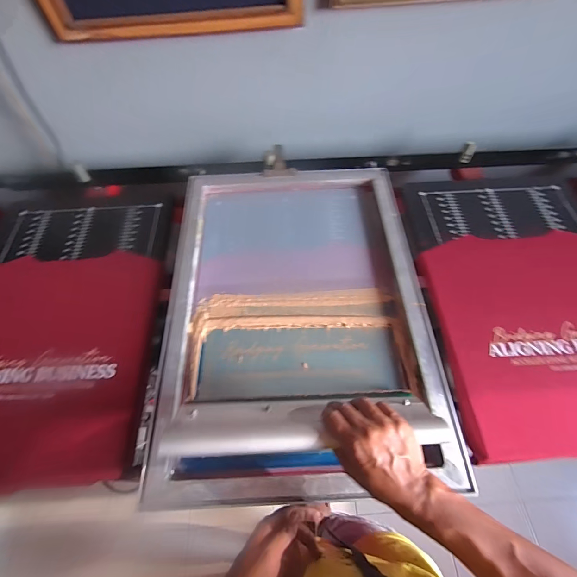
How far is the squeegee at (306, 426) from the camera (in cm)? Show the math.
Edges: (163, 434), (447, 421)
True span ≈ 37.4 cm
Span in the image = sqrt((447 - 163)^2 + (434 - 421)^2) = 284 px
Focal length ≈ 320 px
Distance = focal length * true span / span in the image = 320 * 37.4 / 284 = 42.1 cm
